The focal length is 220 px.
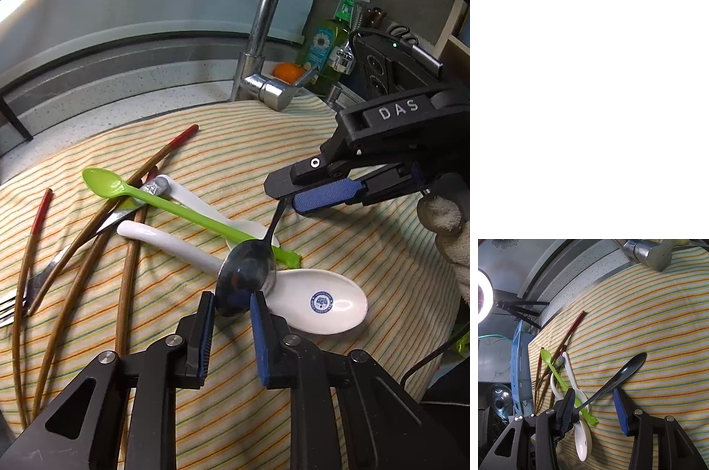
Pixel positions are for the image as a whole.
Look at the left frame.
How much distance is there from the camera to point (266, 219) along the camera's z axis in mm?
171

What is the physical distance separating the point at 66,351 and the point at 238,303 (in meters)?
0.12

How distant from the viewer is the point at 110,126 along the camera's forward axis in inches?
10.26

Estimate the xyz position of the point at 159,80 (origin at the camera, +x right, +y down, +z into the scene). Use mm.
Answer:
(-135, -280, 316)

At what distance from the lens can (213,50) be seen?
1.044 feet

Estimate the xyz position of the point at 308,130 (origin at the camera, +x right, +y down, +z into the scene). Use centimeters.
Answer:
(9.7, -13.7, 25.9)

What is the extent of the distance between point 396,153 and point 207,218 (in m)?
0.13

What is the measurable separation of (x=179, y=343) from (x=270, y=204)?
133mm

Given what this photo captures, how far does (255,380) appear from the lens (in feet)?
0.37

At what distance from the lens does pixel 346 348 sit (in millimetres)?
128

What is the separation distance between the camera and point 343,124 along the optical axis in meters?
0.09

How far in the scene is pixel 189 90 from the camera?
1.120ft

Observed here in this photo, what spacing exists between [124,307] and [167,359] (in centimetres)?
6.9

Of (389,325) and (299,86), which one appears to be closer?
(389,325)

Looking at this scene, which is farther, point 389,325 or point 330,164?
point 389,325

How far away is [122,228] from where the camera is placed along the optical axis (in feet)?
0.45

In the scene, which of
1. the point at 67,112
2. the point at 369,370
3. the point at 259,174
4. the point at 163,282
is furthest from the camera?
the point at 67,112
